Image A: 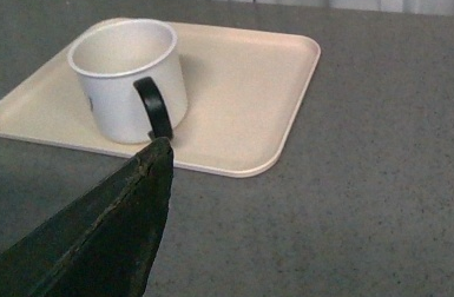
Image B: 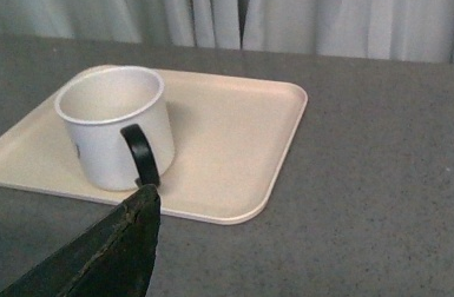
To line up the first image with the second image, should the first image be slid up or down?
down
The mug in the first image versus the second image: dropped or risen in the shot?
risen
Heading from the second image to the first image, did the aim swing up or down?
down
